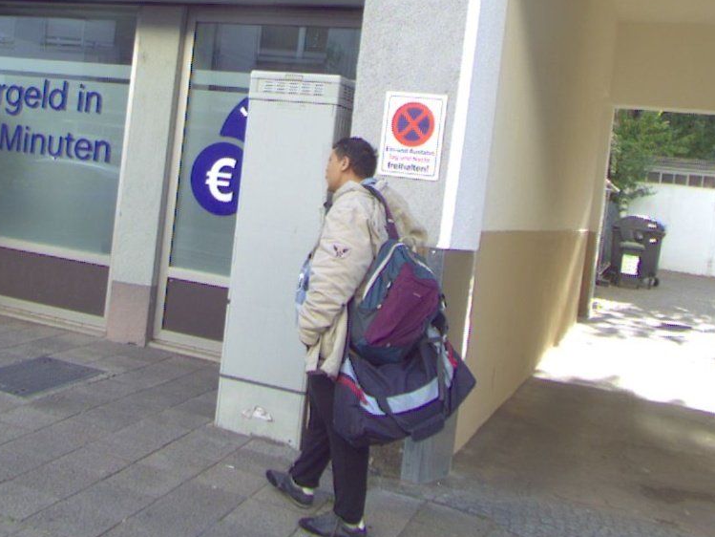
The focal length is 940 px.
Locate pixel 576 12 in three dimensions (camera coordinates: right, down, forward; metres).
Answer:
(1.85, -2.16, 8.61)

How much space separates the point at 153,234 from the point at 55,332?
106cm

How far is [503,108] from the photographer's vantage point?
5.35 metres

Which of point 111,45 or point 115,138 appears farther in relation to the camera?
point 111,45

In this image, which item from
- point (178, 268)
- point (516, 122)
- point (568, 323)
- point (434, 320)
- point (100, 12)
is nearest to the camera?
point (434, 320)

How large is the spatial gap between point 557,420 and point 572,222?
4.19m

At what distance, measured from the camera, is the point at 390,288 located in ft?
12.1

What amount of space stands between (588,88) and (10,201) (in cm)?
638

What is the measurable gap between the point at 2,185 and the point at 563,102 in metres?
4.87

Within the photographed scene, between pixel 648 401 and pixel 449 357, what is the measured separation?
4.92m

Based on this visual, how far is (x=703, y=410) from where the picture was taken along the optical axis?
8.28 metres

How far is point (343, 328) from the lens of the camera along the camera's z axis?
12.3ft

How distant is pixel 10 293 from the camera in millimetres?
7178

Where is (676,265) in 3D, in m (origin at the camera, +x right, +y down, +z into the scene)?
(8.72, -0.17, 29.02)

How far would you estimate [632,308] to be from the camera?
17.7 meters

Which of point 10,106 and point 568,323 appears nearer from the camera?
point 10,106

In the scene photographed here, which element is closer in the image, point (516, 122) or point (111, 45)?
point (516, 122)

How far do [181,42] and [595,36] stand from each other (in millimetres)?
5671

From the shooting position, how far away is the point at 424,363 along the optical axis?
381cm

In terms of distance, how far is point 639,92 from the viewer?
14.3 meters

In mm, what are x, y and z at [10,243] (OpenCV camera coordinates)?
(-2746, -178, 7154)

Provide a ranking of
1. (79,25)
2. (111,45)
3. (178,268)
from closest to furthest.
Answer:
(178,268) → (79,25) → (111,45)

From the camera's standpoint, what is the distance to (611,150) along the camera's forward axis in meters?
14.7
